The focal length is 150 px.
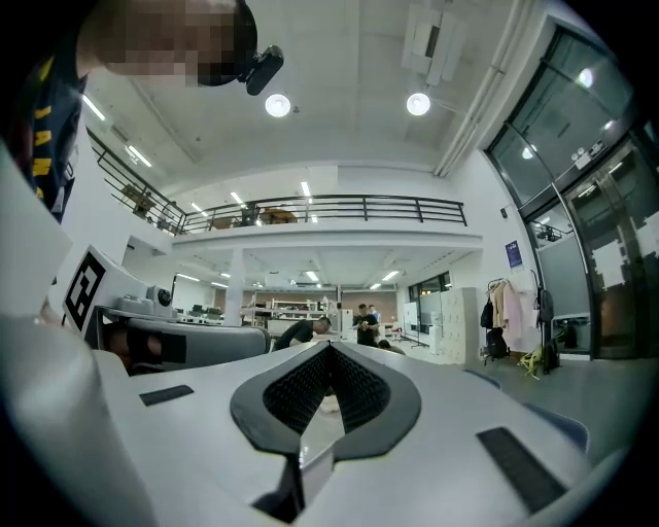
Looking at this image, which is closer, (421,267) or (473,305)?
(473,305)

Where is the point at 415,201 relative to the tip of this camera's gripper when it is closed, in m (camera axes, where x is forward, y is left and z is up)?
(3.157, -2.010, 1.592)

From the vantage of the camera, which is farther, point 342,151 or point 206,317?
point 206,317

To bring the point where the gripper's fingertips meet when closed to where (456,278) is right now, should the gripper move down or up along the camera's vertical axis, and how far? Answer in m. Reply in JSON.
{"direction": "down", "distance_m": 0.276}

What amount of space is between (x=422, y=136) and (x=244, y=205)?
5282mm

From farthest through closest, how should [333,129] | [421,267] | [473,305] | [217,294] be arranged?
1. [217,294]
2. [421,267]
3. [333,129]
4. [473,305]

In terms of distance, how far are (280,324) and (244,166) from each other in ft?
14.283

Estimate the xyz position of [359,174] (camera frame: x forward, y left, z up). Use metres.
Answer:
(3.741, -0.774, 2.433)

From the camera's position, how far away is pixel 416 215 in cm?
317.2

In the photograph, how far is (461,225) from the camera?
3032 mm

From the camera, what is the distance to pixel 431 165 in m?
3.541

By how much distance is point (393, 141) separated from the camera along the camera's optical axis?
3542 mm

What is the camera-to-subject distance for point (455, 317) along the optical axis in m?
3.001

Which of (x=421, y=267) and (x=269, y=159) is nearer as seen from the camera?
(x=269, y=159)

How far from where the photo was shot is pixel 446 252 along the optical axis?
365.1 centimetres

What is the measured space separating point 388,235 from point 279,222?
2.512 m

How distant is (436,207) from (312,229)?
9.833 feet

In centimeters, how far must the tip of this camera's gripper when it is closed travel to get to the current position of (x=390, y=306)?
731.9

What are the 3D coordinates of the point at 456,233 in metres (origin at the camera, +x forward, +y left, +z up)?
(2.714, -2.641, 0.697)

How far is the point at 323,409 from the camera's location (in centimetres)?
50.8

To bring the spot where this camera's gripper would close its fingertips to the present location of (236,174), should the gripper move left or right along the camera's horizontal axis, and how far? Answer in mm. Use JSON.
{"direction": "left", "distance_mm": 2721}

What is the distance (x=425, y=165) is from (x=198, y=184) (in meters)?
6.981

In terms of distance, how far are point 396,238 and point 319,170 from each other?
3595 mm

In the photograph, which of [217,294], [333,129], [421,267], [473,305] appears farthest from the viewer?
[217,294]

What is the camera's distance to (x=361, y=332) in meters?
3.033

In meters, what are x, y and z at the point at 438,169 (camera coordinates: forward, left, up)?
(3.369, -2.946, 2.663)

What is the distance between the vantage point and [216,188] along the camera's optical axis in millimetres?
5022
